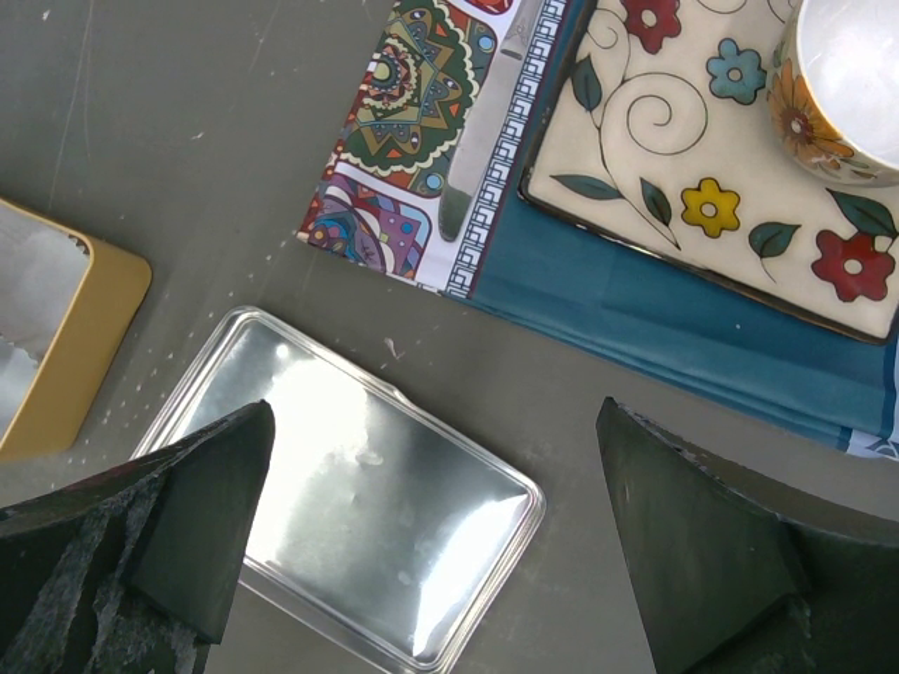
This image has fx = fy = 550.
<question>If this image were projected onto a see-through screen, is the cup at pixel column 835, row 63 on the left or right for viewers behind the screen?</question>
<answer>left</answer>
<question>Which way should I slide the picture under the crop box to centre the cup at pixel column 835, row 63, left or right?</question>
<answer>left</answer>
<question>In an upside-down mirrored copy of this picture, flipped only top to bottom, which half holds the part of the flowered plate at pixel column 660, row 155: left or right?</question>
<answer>right</answer>
